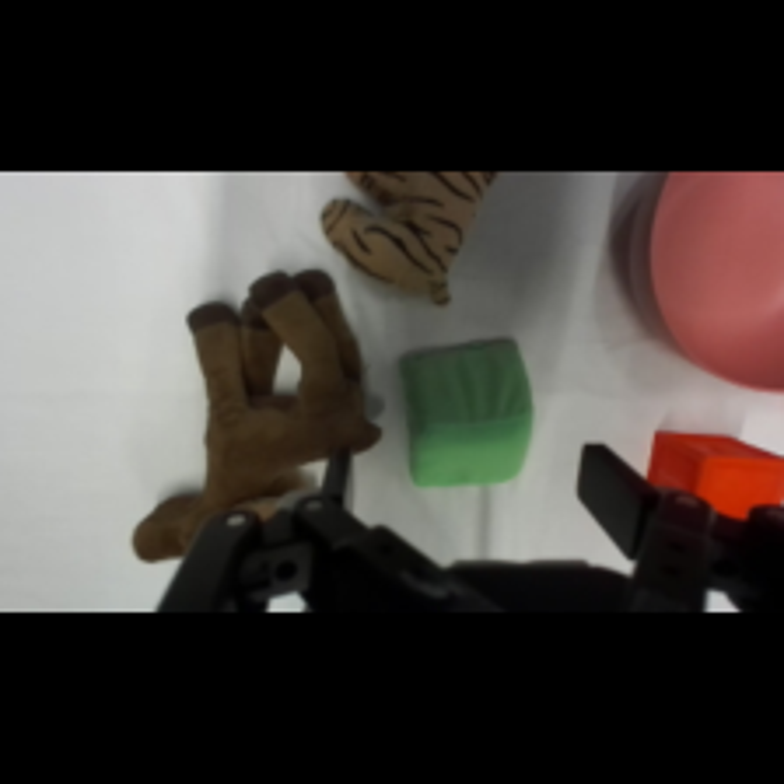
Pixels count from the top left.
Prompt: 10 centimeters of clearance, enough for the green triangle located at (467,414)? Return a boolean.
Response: True

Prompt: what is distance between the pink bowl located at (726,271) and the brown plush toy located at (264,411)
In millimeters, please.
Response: Roughly 321 millimeters in a straight line.

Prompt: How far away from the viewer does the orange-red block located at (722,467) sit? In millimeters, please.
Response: I'd estimate 272 millimeters.

